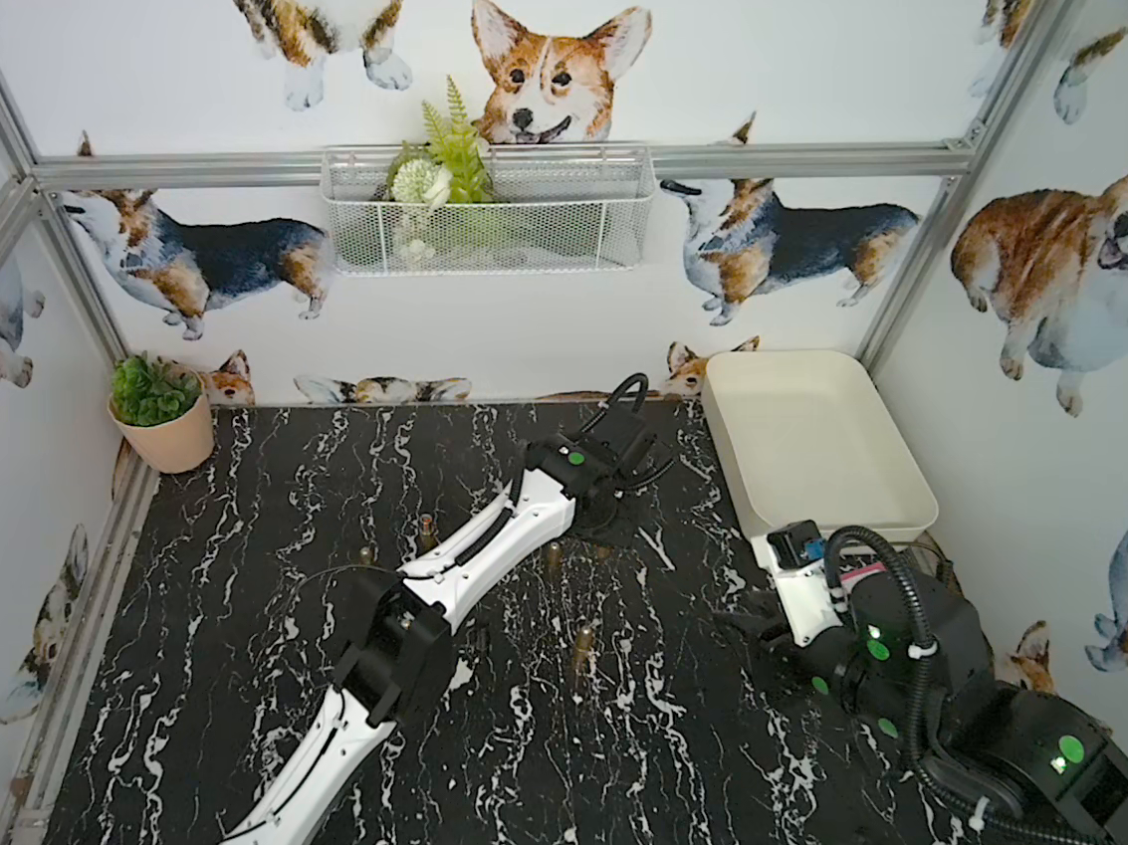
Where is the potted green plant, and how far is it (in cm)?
(160, 403), 105.4 cm
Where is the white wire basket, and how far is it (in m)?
(457, 208), 0.857 m
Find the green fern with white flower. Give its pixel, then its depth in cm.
(454, 167), 83.2 cm
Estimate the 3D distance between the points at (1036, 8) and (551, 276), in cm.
60.4
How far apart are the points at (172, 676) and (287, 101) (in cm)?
72.5
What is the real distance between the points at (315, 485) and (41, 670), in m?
0.433
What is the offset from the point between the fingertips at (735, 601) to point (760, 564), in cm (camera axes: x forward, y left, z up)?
-8.3, 0.9, 4.5
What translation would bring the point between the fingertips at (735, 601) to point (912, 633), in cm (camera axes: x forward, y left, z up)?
-21.6, -3.6, 1.8
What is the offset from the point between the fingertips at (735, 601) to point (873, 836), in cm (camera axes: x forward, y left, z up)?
0.2, -12.9, -21.8
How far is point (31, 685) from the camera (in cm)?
94.8
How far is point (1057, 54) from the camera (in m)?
0.835
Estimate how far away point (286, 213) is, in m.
1.013
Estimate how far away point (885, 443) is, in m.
1.106
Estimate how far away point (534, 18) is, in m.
0.845
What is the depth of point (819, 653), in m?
0.572
